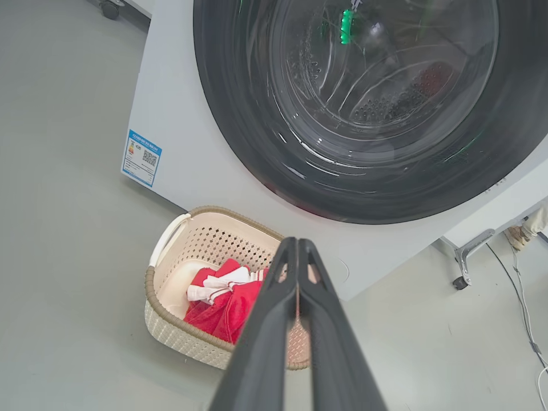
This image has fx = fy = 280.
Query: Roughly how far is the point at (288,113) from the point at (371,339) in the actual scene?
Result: about 0.547 m
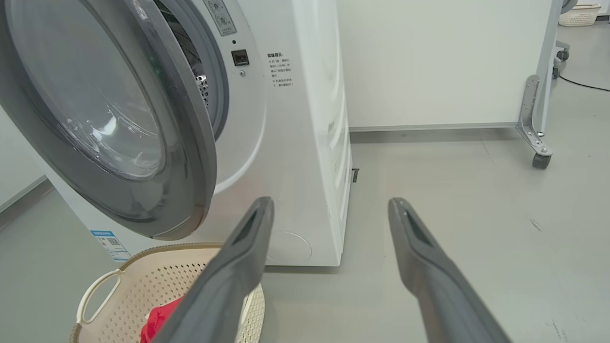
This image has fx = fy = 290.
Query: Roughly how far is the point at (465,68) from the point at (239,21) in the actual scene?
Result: about 0.734 m
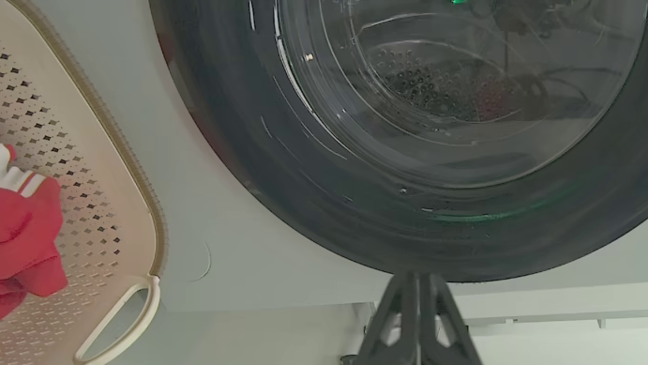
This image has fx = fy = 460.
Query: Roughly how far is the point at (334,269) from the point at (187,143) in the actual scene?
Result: about 0.197 m
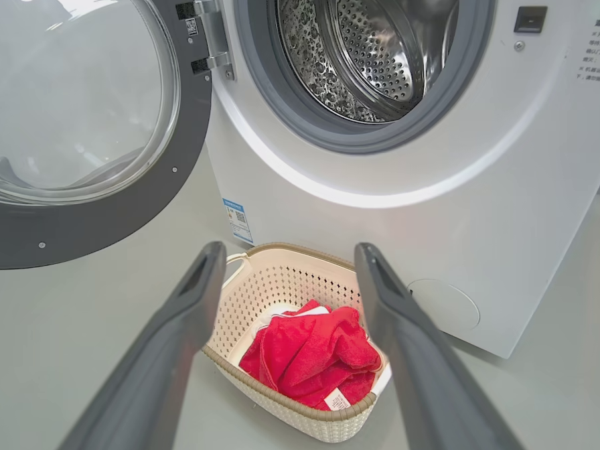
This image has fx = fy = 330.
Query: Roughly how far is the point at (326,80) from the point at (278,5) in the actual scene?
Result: about 0.257 m
